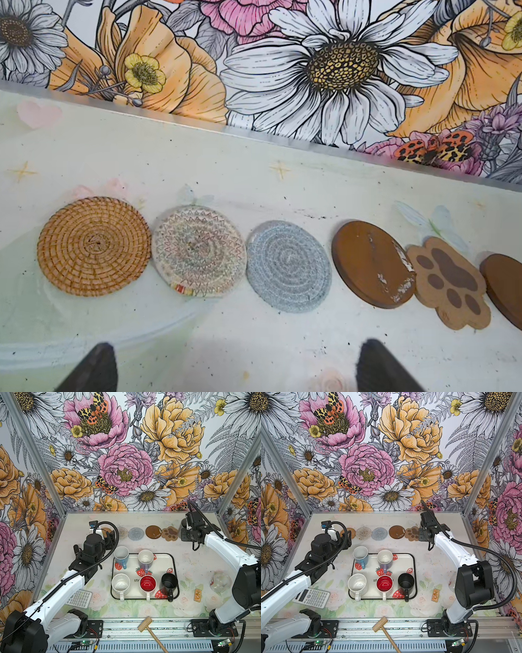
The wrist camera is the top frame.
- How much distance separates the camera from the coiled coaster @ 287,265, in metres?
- 0.407 m
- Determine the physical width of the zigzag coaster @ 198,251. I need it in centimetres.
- 10.4 cm
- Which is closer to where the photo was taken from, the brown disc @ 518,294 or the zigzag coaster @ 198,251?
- The zigzag coaster
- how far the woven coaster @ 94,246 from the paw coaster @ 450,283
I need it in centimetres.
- 44.5 cm
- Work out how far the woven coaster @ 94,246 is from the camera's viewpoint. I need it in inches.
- 14.0 in
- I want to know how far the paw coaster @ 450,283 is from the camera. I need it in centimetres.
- 46.2 cm
